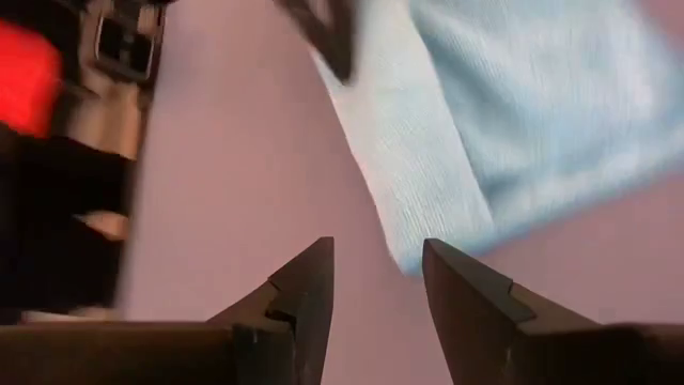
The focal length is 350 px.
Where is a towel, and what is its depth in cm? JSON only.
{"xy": [481, 119], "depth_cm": 19.0}
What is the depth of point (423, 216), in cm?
17.8
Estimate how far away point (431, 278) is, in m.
0.096
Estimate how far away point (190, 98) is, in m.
0.301
